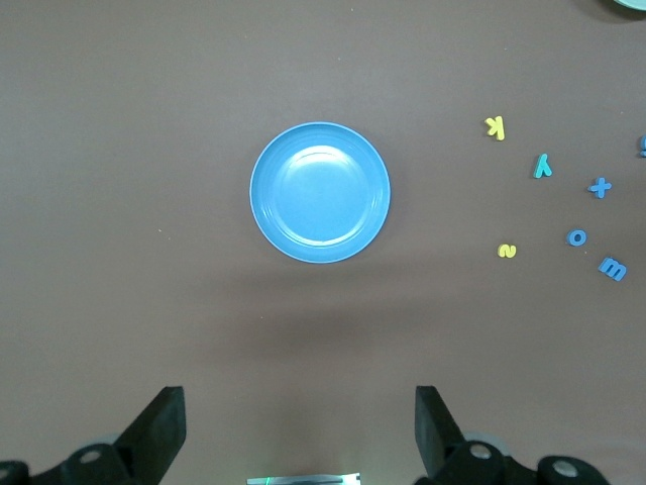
Distance of the blue plate located at (319, 191) from the lens?
[a] 1.134m [b] 2.272m [c] 0.566m
Answer:
[c] 0.566m
aim check on the blue plate located at (319, 191), tolerance 0.05m
[a] Yes [b] No
Answer:
[b] No
